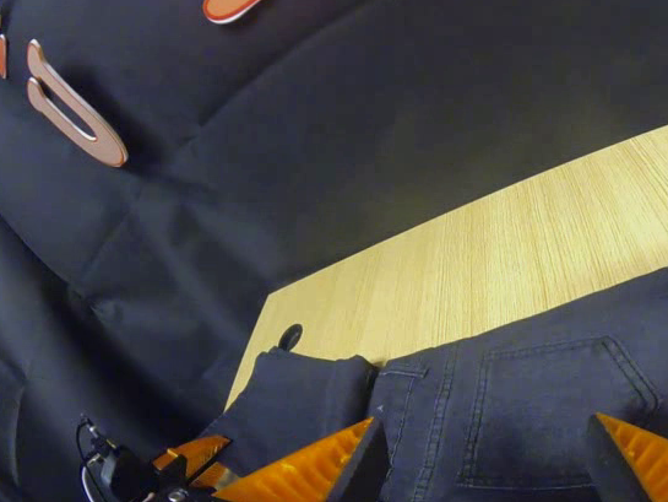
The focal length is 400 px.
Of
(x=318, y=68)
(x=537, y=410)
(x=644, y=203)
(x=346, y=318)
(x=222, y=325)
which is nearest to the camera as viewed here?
(x=537, y=410)

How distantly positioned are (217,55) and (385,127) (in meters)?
0.226

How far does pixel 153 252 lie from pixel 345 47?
0.575m

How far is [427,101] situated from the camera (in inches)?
15.07

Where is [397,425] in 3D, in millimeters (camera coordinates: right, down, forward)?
(39, 146, 264)

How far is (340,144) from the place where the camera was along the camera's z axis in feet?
1.501

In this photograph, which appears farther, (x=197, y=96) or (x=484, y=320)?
(x=197, y=96)

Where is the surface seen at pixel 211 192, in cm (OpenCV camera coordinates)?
(-19.7, -10.1, 59.1)

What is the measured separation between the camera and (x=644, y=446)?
3.21 inches

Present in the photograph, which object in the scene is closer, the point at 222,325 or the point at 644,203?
the point at 644,203

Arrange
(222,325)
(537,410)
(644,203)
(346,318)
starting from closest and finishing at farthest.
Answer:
(537,410) → (644,203) → (346,318) → (222,325)

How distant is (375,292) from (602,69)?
0.406 m

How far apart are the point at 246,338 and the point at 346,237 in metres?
0.409

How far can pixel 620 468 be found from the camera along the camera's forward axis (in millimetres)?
76

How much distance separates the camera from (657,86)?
27.6 cm

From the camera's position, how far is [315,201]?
1.810 ft

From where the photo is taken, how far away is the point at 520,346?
0.743ft

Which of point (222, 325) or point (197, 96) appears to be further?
point (222, 325)

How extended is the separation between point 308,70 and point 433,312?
32.3 centimetres

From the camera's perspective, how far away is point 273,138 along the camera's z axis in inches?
18.63

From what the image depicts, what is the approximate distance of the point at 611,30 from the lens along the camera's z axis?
0.251 metres

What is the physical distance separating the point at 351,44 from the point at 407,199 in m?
0.242

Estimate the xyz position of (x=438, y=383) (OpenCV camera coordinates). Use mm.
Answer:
(70, 109, 261)
